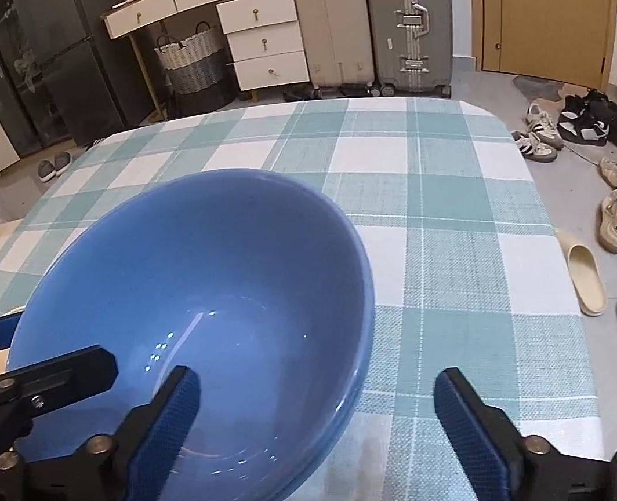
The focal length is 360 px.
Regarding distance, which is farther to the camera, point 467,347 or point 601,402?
point 601,402

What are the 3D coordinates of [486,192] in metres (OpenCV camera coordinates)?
(0.168, -0.058, 0.305)

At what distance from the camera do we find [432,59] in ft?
4.669

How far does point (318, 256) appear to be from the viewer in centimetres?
16.7

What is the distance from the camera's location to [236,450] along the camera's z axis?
0.157m

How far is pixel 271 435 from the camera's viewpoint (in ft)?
0.517

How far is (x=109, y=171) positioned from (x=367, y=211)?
0.420 metres

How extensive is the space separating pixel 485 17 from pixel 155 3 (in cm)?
182.8

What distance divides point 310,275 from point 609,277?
99.2 centimetres

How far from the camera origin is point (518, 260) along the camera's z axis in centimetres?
24.5

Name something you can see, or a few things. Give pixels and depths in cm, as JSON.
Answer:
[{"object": "large blue bowl", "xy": [207, 297], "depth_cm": 21.3}]

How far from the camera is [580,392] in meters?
0.163

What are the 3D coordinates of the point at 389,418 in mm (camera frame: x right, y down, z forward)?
(46, 96, 184)

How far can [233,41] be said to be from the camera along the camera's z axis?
1.544 metres

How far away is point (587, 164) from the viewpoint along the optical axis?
1062 mm

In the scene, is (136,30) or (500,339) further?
(136,30)

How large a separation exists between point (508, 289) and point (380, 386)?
12.0cm

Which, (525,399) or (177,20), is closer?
(525,399)
